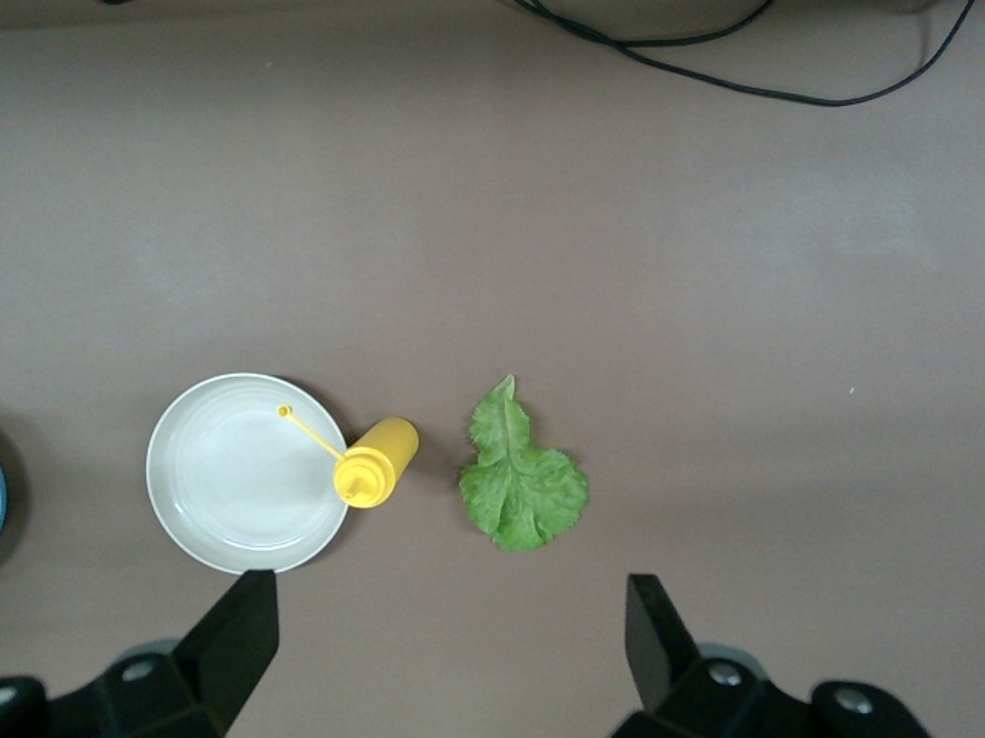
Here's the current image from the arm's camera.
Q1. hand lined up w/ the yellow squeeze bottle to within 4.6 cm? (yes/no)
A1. no

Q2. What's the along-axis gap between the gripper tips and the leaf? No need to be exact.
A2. 40 cm

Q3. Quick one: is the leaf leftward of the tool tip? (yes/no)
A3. no

